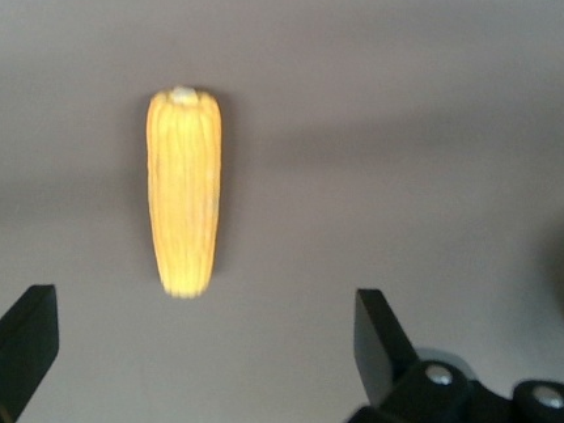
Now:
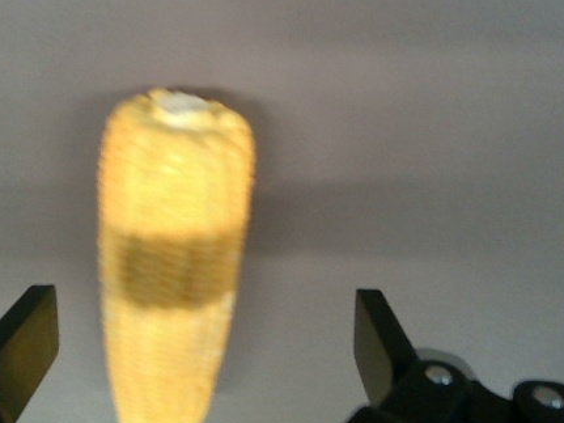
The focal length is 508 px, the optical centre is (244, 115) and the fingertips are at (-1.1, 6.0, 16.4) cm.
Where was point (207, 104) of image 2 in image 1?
[195, 91]
